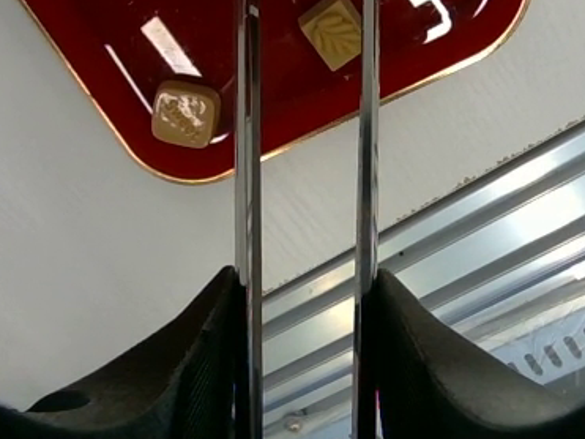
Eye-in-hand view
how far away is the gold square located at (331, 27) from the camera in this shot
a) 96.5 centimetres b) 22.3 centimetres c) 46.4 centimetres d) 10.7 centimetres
b
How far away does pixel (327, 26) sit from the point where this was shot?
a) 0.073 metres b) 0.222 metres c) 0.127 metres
b
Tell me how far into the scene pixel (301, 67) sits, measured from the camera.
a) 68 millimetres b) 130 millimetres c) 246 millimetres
c
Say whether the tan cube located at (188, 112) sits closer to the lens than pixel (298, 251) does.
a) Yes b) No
a
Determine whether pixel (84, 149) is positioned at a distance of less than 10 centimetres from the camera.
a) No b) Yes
a
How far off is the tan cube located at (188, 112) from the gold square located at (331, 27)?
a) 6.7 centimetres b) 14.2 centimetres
a
